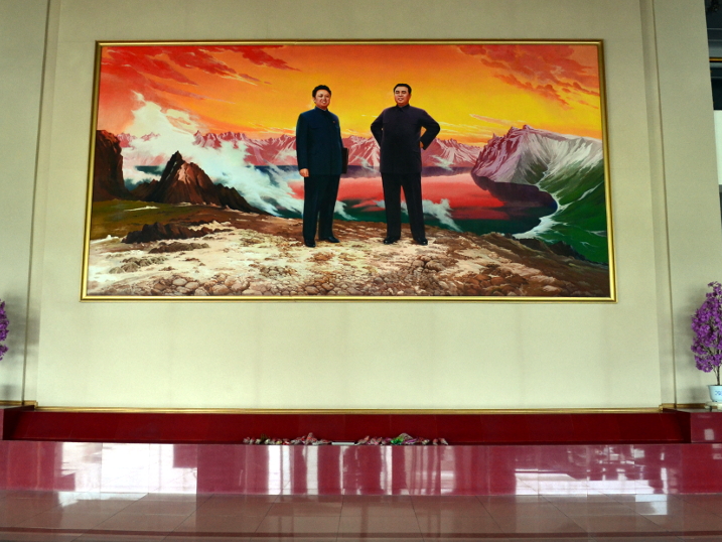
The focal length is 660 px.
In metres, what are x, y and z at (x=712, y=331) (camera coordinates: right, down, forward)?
(4.02, 0.70, 7.57)

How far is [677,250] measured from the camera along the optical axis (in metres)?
8.07

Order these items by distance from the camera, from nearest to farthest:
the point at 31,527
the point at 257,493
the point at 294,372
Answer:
the point at 31,527
the point at 257,493
the point at 294,372

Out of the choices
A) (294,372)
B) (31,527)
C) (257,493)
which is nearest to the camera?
(31,527)

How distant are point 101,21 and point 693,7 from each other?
768 centimetres

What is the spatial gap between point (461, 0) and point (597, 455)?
5824 millimetres

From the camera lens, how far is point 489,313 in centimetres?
802

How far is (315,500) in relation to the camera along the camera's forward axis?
6.46 metres

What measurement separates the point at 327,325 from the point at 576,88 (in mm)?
4378

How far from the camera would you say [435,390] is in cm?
791

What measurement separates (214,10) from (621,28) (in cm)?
528

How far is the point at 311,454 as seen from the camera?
6.78 meters

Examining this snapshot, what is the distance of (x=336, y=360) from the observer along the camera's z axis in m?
7.98

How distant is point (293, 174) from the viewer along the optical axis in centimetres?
826

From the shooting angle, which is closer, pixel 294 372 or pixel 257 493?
pixel 257 493

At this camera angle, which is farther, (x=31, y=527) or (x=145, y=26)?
(x=145, y=26)

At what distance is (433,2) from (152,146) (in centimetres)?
407

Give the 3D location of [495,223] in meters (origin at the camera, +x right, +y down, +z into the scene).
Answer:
(1.66, -0.59, 8.15)

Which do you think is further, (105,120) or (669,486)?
(105,120)

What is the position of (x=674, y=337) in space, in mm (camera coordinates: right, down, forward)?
(3777, 808, 7980)

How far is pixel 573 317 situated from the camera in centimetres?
803

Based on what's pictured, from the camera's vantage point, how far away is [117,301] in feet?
26.6

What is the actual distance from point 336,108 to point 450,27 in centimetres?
183
